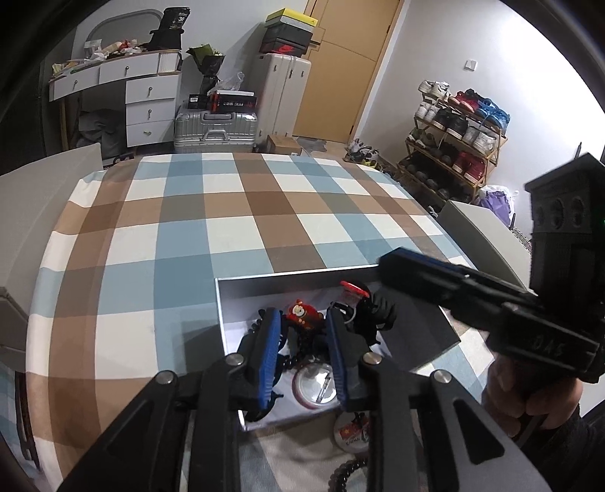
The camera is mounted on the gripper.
lens-to-spot at pixel (x=425, y=399) distance - 6 cm
camera depth of the spot at pixel (x=286, y=112) - 134 cm
direct distance the spot at pixel (x=425, y=399)–the spot at pixel (x=286, y=112) - 164 cm
less depth (the spot at pixel (x=274, y=289) vs the spot at pixel (x=349, y=370)) - The spot at pixel (x=349, y=370)
further back: the spot at pixel (x=144, y=215) or the spot at pixel (x=348, y=121) - The spot at pixel (x=348, y=121)
straight-line distance the spot at pixel (x=348, y=121) to the spot at pixel (x=144, y=215) - 238 cm
the spot at pixel (x=214, y=84) distance from viewpoint - 121 cm
